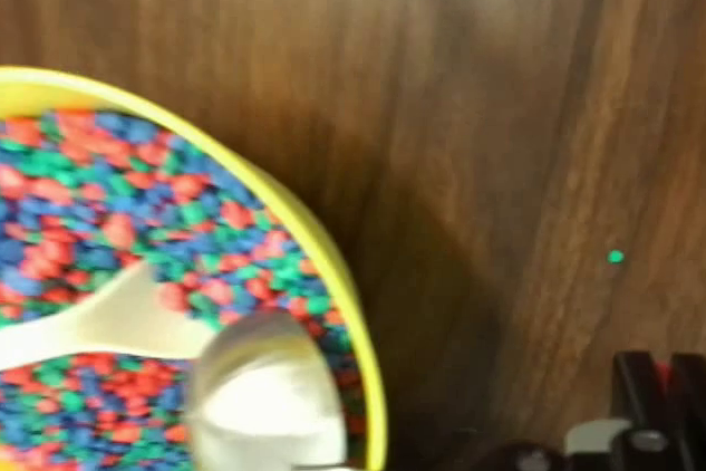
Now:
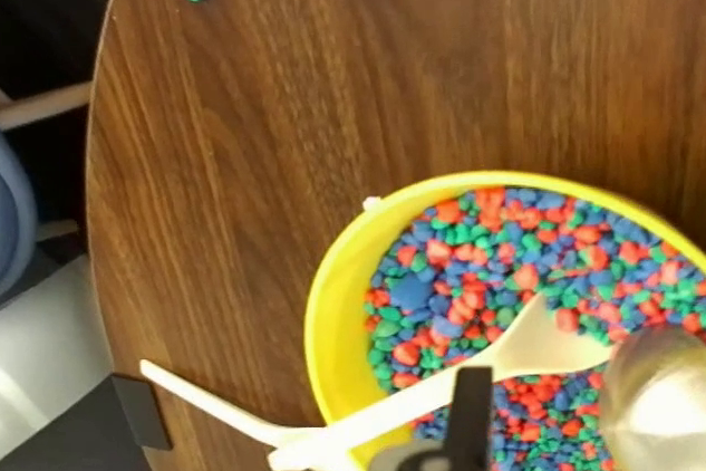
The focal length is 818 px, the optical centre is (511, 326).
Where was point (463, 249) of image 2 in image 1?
[42, 183]
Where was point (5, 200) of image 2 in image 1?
out of view
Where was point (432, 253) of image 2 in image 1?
[3, 183]
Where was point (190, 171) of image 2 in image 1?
out of view
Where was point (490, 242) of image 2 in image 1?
[73, 178]
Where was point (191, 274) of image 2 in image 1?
out of view
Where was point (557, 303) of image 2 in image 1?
[163, 274]
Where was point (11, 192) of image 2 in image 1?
out of view
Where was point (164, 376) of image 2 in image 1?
out of view
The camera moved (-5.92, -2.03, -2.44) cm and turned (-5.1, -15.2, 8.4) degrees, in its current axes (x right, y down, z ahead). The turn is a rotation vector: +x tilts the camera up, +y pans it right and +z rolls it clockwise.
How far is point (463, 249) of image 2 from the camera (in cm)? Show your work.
Match in image 1: (42, 183)
Lens distortion: small
With the camera's turn undone = (42, 183) rotated by (5.1, 15.2, -8.4) degrees = (274, 175)
Disparity in x = 274 - 463 = -189 px
Pixels from centre = 274 - 511 = -237 px
Depth = (focal length · move right - pixels from centre · move ahead) / disparity = (818 · (-5.92) - (-237) · (-2.44)) / (-189) = (-4842.56 - 578.28) / (-189) = -5420.84 / (-189) = 28.7 cm
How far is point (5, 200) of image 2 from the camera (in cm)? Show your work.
Match in image 1: out of view, so can't triangulate
Depth by eye ≈ 147.6 cm
